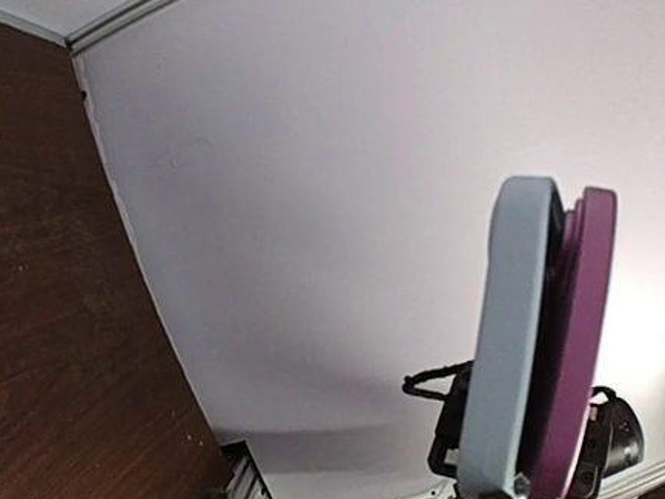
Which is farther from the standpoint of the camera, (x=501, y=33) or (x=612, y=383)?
(x=612, y=383)

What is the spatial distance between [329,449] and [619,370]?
0.486 metres

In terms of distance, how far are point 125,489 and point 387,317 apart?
0.434m

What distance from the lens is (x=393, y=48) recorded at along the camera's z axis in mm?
703

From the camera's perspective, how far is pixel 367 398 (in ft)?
2.530

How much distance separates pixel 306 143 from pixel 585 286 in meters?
0.666

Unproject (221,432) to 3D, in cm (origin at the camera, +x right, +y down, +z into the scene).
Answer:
(-18.3, 30.0, 80.3)

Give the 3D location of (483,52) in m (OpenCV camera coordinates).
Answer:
(0.216, -0.285, 0.691)

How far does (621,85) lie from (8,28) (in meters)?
0.867

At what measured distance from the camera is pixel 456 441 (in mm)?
285

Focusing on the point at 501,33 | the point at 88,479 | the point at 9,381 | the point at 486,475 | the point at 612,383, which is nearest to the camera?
the point at 486,475

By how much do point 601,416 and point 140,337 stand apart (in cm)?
56.5

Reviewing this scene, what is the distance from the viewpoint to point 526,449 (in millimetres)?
90

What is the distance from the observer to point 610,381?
730mm

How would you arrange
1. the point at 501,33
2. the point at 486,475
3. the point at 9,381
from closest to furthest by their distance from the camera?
the point at 486,475 → the point at 9,381 → the point at 501,33

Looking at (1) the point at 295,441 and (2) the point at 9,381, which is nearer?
(2) the point at 9,381

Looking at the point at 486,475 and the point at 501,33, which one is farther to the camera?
the point at 501,33

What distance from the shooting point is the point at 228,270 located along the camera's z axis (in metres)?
0.767

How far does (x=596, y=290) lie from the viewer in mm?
91

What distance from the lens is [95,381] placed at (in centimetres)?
52.1

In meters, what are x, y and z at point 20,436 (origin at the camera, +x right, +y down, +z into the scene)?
(-0.278, 0.165, 0.382)

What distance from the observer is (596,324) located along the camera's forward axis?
89 mm

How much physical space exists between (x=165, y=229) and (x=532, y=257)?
0.736m
